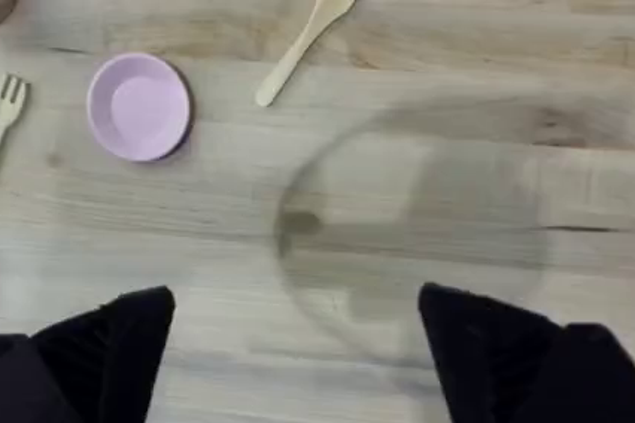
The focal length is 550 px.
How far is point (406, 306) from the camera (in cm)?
42.4
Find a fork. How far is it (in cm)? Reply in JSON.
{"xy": [14, 88], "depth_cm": 42.6}
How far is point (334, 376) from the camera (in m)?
0.440
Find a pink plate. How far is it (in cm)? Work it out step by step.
Location: (137, 105)
Edge pixels: (139, 54), (139, 160)
Apparent size = 160 - 54 = 106 px
True size ~ 7.7 cm
Depth = focal length * true size / apparent size = 550 * 7.7 / 106 = 40.0 cm
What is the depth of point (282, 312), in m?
0.435
